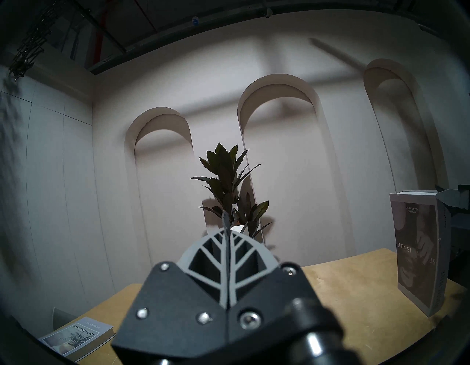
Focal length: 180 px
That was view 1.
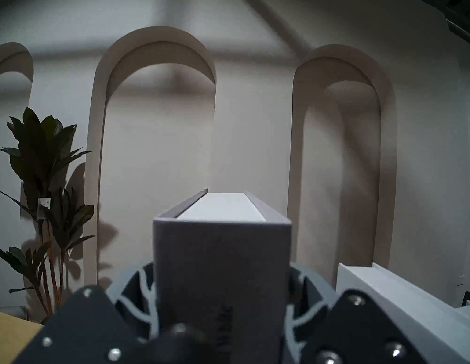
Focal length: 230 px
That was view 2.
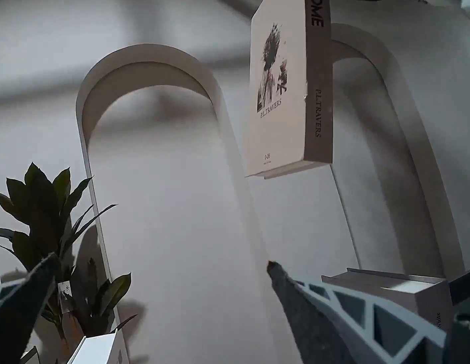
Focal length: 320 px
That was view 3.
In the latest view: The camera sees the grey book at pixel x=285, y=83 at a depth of 0.33 m.
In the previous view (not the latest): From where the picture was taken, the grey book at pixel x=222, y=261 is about 0.08 m away.
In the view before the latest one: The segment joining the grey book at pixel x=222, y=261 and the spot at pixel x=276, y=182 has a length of 1.39 m.
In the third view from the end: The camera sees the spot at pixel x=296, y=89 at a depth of 1.80 m.
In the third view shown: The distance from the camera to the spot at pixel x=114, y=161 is 1.72 m.
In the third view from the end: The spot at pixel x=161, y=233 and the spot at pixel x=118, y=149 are 1.05 m apart.
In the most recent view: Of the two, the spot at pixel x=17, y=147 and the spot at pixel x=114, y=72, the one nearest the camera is the spot at pixel x=17, y=147.
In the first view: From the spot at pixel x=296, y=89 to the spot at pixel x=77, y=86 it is 2.48 m.
